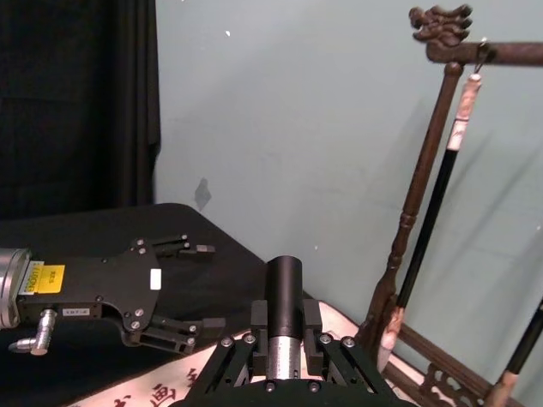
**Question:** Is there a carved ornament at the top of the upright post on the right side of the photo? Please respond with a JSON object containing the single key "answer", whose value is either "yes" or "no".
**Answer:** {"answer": "yes"}

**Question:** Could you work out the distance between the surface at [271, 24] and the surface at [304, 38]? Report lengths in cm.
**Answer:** Just about 8 cm.

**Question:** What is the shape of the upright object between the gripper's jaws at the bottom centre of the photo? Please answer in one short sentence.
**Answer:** The object is cylindrical.

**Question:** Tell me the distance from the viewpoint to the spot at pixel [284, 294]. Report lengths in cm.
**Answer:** Its depth is about 16 cm.

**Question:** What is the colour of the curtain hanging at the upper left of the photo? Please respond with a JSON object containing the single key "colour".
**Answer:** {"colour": "black"}

